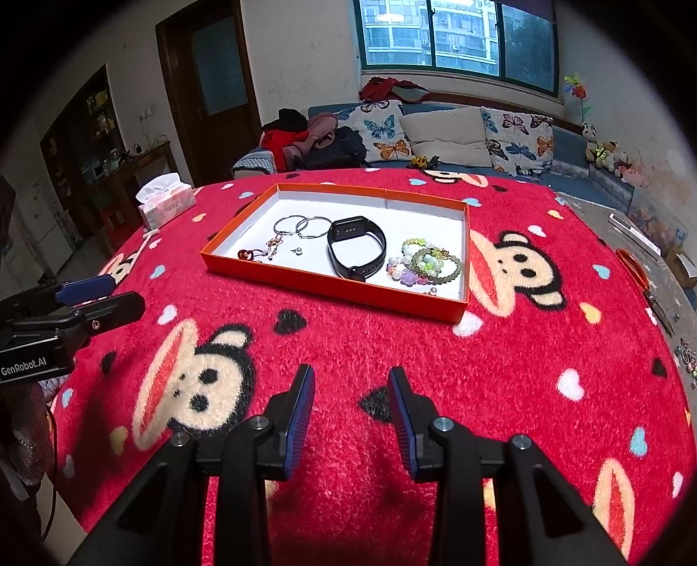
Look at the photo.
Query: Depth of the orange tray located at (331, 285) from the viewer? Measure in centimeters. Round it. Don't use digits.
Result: Twenty-five centimetres.
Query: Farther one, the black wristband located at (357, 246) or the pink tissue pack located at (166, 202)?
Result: The pink tissue pack.
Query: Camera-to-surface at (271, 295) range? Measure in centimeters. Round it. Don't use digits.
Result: Twenty-seven centimetres.
